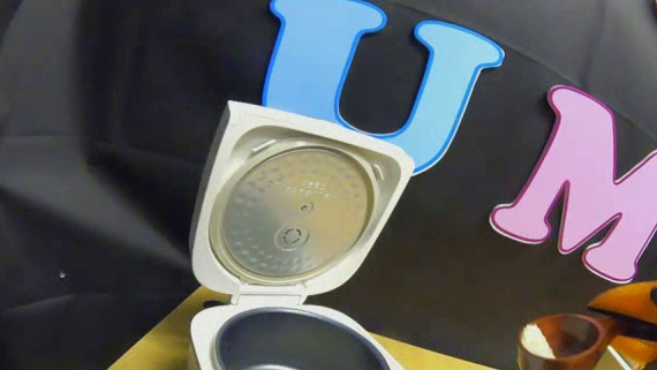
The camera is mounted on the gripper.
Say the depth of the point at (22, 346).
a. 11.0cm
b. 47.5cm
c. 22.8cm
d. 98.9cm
b. 47.5cm
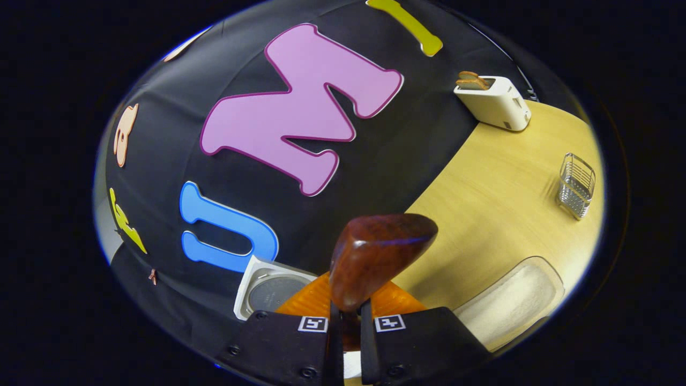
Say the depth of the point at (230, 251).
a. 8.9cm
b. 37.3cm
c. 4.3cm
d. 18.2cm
b. 37.3cm
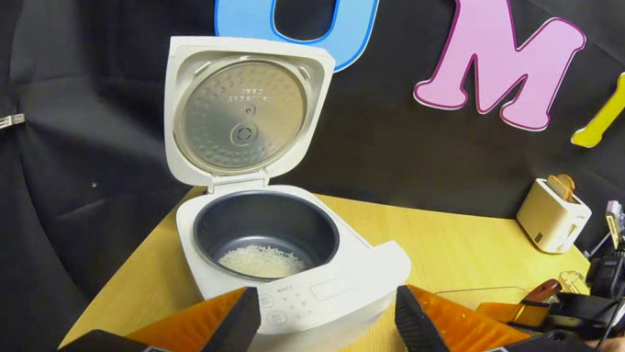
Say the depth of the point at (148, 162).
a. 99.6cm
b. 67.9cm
b. 67.9cm
